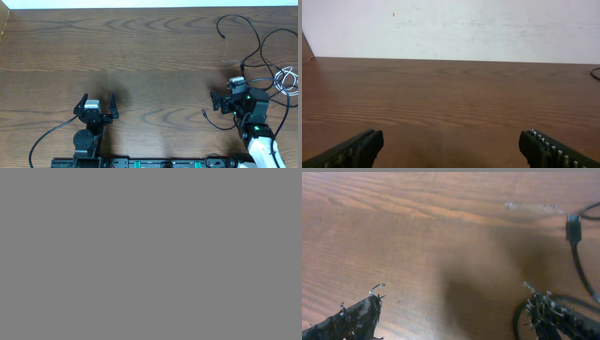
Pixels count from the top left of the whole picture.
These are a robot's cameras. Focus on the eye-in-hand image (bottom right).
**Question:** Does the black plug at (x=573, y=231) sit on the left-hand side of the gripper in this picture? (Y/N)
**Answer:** N

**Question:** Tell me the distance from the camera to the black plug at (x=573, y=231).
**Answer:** 0.199 m

